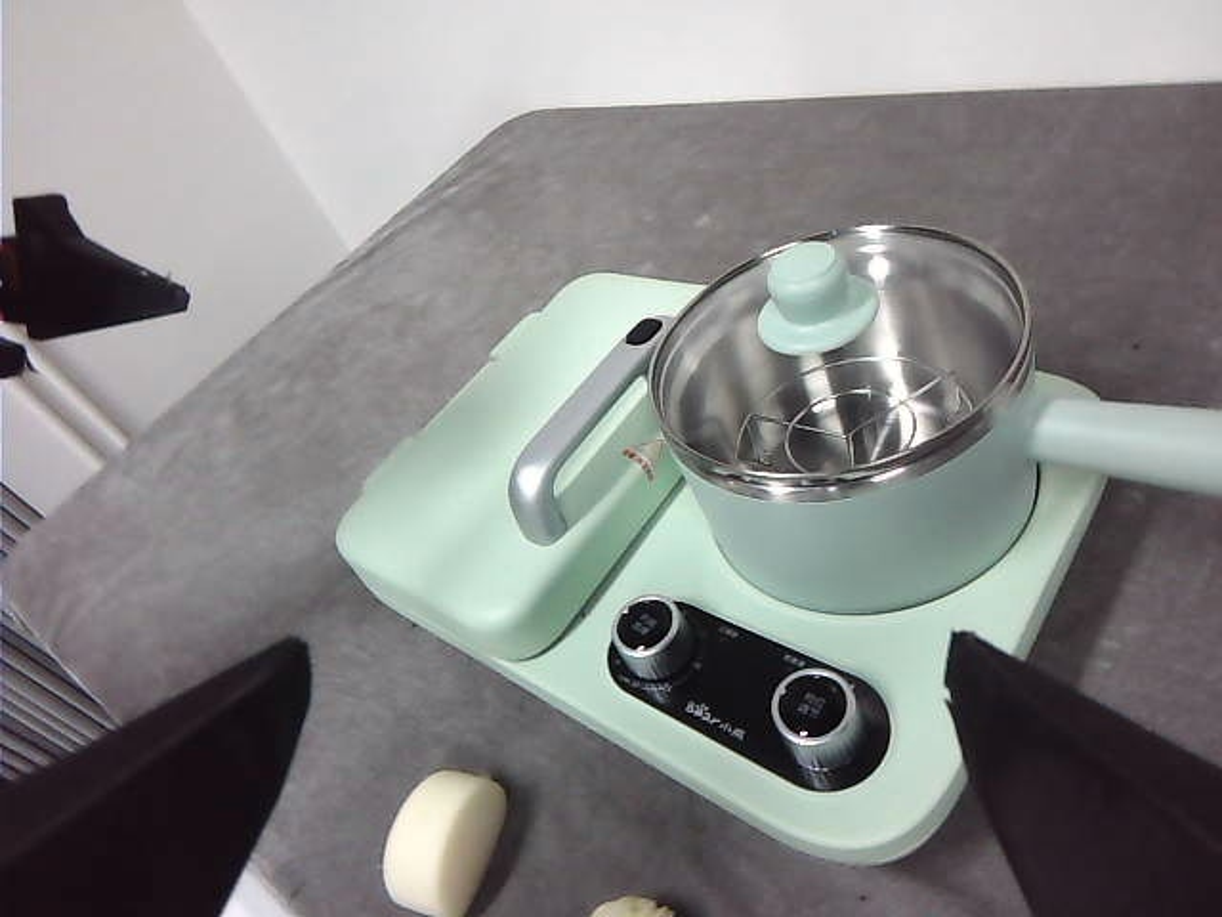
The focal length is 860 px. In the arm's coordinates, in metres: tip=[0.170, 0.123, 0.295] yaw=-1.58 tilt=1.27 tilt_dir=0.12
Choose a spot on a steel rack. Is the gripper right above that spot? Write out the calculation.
Steel rack: at (841, 426)
Spot straight below the gripper: below the picture
Gap right in the picture ≈ 0.037 m
Gap up in the picture ≈ 0.218 m
Picture right, in the arm's axes = (cos(yaw), sin(yaw)) = (cos(-1.58), sin(-1.58)) = (-0.009, -1.000)
Picture up, in the arm's axes = (-sin(yaw), cos(yaw)) = (1.000, -0.009)
Move = gap right × picture right + gap up × picture up = 0.037 × (-0.009, -1.000) + 0.218 × (1.000, -0.009) = (0.218, -0.039) m
Target = tip + move = (0.170, 0.123) + (0.218, -0.039) = (0.388, 0.084) m
Length of the move = √(0.218² + (-0.039)²) = 0.221 m
Lined up (within 0.02 m)? 0.221 ≥ 0.02, so no
